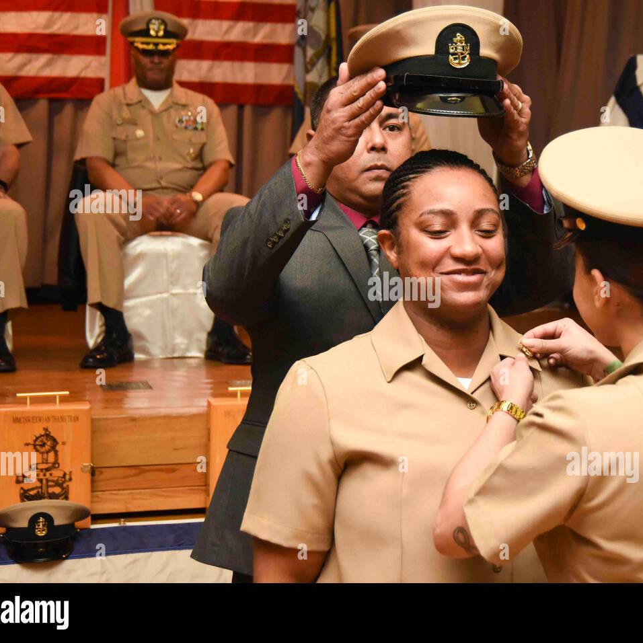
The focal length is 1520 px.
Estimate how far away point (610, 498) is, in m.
2.444
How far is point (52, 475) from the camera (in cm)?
385.8
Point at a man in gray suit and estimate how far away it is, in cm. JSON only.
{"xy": [339, 255], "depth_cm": 288.4}
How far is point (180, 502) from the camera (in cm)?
403.7
